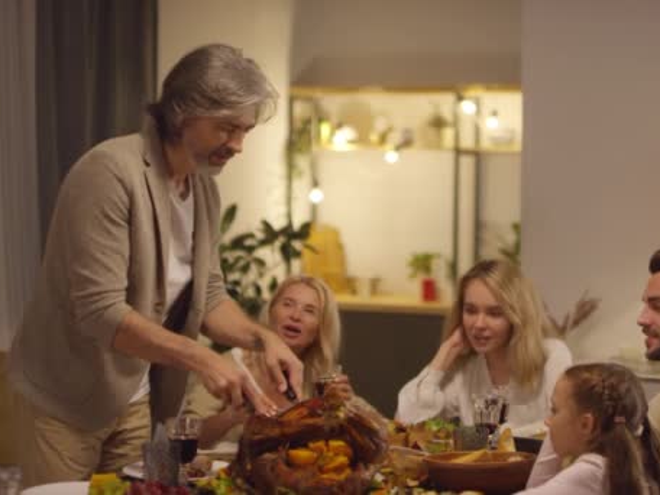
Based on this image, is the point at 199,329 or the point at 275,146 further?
the point at 275,146

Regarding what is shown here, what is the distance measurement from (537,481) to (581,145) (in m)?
2.72

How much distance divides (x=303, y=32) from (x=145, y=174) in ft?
16.1

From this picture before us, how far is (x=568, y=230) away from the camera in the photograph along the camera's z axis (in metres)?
5.14

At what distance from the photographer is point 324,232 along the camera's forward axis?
745 centimetres

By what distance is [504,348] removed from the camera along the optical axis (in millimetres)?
3941

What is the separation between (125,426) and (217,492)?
19.7 inches

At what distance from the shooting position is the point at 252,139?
689 cm

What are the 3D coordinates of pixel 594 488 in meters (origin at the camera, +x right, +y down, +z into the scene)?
(0.47, 0.43, 2.38)

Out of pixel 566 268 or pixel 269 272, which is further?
pixel 269 272

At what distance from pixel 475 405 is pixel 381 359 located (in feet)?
12.3

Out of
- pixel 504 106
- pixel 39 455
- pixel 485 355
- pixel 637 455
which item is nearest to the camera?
pixel 637 455

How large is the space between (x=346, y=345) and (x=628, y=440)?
4487 millimetres

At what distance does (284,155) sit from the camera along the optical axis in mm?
7405

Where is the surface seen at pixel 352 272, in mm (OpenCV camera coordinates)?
(126, 142, 7519)

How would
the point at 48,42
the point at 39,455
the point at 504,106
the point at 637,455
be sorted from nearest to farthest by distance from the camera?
the point at 637,455, the point at 39,455, the point at 48,42, the point at 504,106

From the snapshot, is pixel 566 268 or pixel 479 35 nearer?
pixel 566 268

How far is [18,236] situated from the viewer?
4.95 m

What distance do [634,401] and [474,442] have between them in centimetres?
52

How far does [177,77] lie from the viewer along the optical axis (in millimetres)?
2763

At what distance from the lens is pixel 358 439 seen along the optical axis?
2447 mm

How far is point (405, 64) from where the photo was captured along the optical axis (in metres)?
7.34

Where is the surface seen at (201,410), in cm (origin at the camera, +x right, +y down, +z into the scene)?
(-38, 48, 397)
